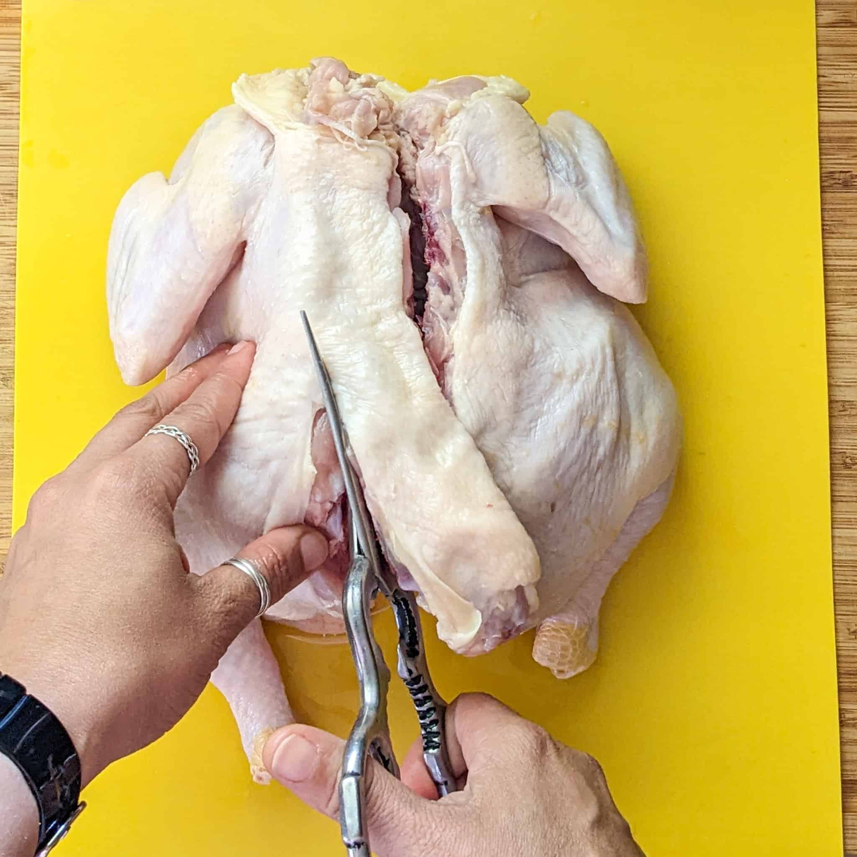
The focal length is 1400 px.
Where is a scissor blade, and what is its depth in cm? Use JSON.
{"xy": [342, 456], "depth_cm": 48.8}
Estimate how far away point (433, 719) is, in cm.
48.9
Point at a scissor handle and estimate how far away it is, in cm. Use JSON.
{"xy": [422, 691], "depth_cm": 48.4}
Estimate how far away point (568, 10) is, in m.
0.628
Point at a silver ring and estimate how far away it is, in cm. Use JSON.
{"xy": [255, 579], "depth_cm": 47.2}
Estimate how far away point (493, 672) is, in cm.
61.4
